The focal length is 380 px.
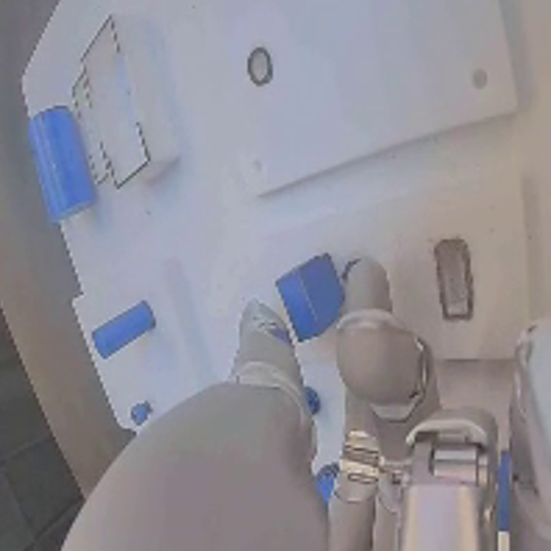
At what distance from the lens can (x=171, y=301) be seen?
0.227m

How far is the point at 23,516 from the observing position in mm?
857

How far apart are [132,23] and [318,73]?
107 mm

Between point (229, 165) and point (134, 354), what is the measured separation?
0.153 metres

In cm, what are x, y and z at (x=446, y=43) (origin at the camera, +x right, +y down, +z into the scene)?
(5.2, -6.1, 10.6)

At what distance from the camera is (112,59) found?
7.20 inches

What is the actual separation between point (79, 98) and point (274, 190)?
5.75 inches

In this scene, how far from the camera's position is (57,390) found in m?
0.478

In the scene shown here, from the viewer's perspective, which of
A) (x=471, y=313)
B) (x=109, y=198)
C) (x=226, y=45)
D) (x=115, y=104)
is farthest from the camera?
(x=109, y=198)

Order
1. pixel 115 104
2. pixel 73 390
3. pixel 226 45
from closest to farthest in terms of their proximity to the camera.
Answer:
pixel 226 45
pixel 115 104
pixel 73 390

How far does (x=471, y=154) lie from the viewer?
4.45 inches

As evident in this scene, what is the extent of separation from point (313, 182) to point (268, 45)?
48 mm

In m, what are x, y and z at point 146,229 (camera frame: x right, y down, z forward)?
(-0.082, -0.025, 0.235)

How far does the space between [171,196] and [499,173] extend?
6.53 inches

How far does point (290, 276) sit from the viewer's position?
141mm

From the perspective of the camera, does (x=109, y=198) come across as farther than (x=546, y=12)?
Yes

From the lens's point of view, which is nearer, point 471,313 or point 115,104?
point 471,313

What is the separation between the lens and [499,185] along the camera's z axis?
10.8 cm

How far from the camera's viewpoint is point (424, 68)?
112 millimetres

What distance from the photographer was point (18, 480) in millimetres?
871

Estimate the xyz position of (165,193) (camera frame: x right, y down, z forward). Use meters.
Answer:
(-0.063, -0.039, 0.214)

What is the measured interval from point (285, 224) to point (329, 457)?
10.5 centimetres

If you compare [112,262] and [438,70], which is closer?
[438,70]
